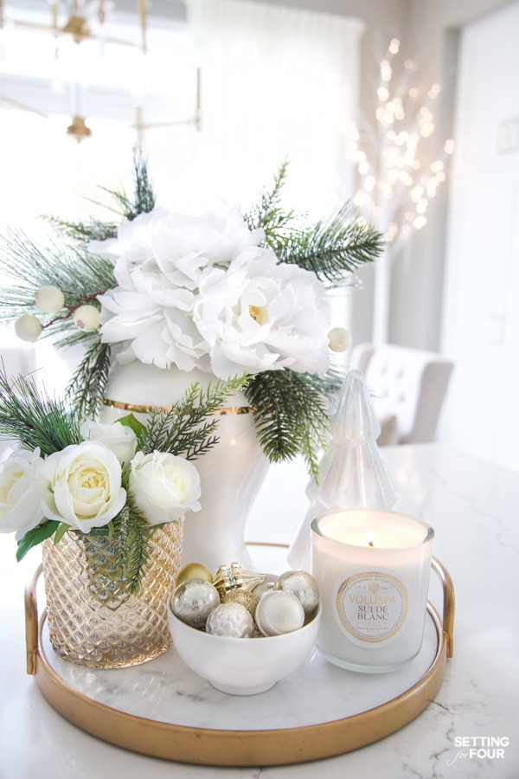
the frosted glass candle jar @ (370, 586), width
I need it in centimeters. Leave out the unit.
7.8
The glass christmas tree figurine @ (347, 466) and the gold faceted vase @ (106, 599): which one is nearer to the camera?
gold faceted vase
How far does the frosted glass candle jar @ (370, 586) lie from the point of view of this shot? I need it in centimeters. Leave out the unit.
69.9
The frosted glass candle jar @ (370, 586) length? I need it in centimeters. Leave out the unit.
11.5
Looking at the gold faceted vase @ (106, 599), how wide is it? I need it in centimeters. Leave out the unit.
10.9
